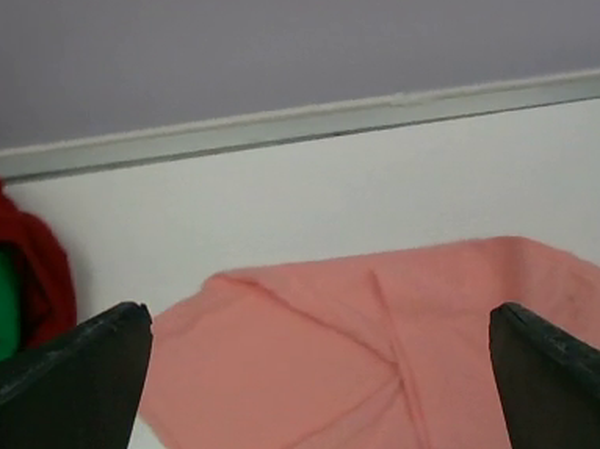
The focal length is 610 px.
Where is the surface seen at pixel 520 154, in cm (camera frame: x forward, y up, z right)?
(55.5, 6.5, 20.4)

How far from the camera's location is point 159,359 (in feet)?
1.67

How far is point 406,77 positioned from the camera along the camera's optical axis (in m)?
0.57

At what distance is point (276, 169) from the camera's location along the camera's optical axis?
571 millimetres

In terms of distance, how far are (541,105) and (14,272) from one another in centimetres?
48.5

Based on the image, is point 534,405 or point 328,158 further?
point 328,158

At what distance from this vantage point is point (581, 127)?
1.837 feet

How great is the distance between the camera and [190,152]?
1.928 ft

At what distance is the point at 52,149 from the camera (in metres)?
0.60

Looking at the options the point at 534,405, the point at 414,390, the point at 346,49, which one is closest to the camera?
the point at 534,405

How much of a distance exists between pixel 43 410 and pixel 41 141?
55.1cm

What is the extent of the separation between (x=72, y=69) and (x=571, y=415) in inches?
19.78

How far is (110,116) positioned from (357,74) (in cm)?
23.0

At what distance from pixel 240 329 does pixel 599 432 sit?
1.448 ft

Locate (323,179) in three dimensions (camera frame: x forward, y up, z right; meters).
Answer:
(0.563, 0.041, 0.022)

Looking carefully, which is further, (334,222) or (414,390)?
(334,222)

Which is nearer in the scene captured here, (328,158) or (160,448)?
(160,448)

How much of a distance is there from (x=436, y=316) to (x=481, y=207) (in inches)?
4.35

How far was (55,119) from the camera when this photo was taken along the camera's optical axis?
57.2 centimetres

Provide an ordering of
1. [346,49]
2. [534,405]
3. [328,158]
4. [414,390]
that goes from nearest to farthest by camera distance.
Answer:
[534,405]
[414,390]
[346,49]
[328,158]

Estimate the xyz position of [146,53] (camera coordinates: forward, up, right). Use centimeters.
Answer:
(50.6, 13.7, -12.2)

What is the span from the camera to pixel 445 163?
1.828ft

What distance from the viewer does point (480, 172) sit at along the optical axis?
21.65 inches
